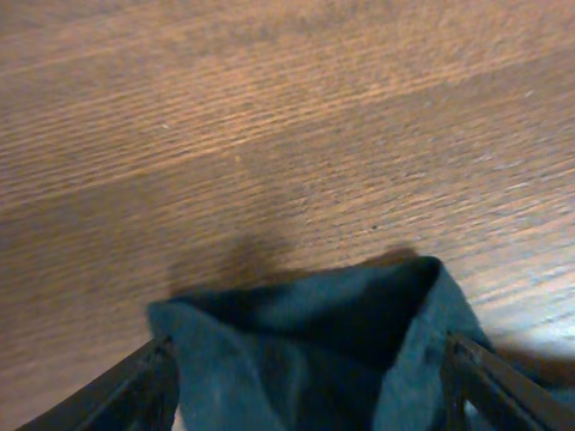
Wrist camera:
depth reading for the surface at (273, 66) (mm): 153
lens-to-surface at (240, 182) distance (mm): 150
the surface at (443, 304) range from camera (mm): 139
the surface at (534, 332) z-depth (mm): 139
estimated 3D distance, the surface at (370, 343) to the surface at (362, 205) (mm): 51
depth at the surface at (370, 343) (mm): 141
